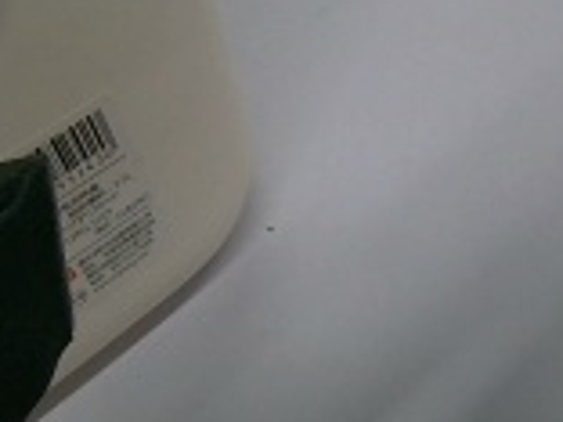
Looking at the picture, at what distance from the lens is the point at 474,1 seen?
0.721 ft

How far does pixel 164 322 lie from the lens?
0.17 metres

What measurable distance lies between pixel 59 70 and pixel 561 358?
10.5cm

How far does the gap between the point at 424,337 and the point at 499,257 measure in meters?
0.03

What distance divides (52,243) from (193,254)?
0.07m

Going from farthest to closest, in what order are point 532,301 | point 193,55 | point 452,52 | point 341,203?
point 452,52 → point 341,203 → point 532,301 → point 193,55

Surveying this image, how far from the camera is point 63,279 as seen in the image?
0.10m

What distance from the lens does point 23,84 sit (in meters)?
0.11

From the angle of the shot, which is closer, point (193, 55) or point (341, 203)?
point (193, 55)

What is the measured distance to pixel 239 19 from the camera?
0.23 metres

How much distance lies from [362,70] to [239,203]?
0.06 metres

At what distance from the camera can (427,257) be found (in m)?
0.17

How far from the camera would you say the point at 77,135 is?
0.12 m

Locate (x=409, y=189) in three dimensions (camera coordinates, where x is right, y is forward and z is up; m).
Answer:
(0.031, 0.182, 0.005)

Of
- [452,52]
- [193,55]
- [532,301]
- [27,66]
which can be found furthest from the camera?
[452,52]

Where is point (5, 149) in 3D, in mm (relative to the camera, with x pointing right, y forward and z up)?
(-39, 117, 9)

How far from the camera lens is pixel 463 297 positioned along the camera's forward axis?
16.1 centimetres

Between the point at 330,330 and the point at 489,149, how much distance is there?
6.0 centimetres

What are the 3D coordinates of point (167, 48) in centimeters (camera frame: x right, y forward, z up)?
(-1.8, 13.1, 2.7)

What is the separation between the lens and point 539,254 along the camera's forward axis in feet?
0.54

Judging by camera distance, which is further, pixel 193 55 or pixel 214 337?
pixel 214 337

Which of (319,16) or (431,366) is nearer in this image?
(431,366)

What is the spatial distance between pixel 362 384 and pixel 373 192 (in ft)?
0.16
